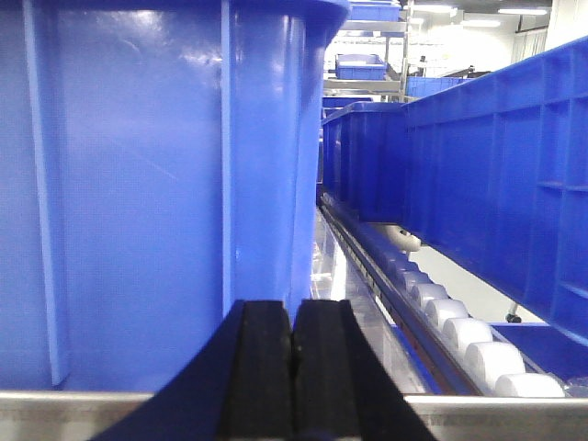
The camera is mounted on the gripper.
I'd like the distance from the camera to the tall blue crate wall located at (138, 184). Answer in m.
0.184
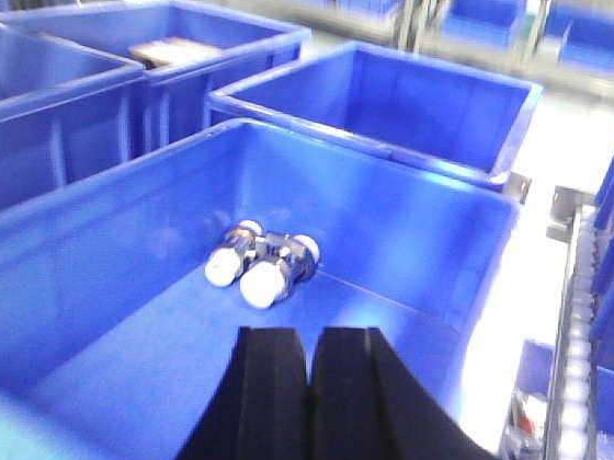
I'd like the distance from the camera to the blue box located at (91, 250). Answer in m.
0.458
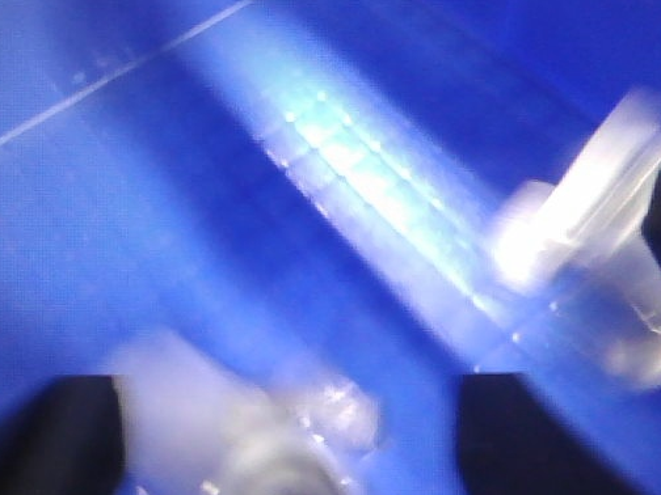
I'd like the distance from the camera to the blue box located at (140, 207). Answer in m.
0.337
